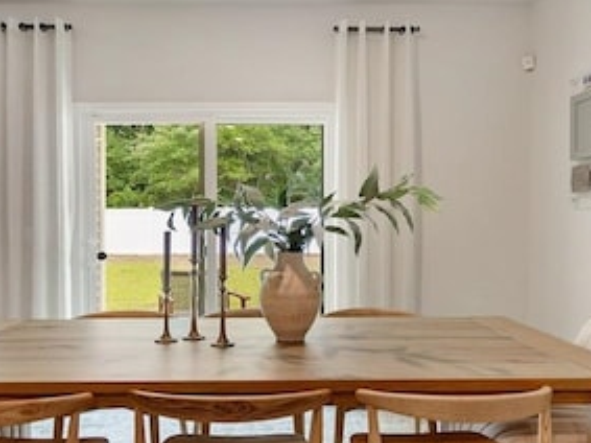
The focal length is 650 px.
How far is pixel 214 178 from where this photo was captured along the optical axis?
4.40m

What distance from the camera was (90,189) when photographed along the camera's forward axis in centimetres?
432

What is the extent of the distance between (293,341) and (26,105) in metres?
2.87

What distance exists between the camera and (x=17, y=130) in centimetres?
412

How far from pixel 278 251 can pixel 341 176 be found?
212cm

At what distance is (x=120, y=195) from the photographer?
4.39 meters

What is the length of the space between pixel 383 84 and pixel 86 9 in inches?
79.1

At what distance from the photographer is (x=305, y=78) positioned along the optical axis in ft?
14.2

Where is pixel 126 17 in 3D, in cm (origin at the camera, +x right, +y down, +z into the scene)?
(-112, -134, 423)

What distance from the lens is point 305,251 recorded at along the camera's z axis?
2241mm

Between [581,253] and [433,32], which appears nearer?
[581,253]

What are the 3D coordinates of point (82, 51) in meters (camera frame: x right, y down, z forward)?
(-1.41, -1.13, 4.23)

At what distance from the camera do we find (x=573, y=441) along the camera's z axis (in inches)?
80.9

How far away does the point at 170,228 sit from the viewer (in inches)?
86.5

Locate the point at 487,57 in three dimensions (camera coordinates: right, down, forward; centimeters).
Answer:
(128, -110, 438)

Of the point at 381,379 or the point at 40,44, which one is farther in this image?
the point at 40,44

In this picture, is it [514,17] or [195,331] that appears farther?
[514,17]

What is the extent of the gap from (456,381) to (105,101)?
128 inches

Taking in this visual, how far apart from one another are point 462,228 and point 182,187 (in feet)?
6.27

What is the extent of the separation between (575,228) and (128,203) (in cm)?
282

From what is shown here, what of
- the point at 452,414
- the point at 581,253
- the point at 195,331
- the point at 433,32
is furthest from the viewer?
the point at 433,32

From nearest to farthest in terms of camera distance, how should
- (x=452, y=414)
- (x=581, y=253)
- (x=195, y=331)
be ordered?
1. (x=452, y=414)
2. (x=195, y=331)
3. (x=581, y=253)

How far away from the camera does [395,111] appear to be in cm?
430
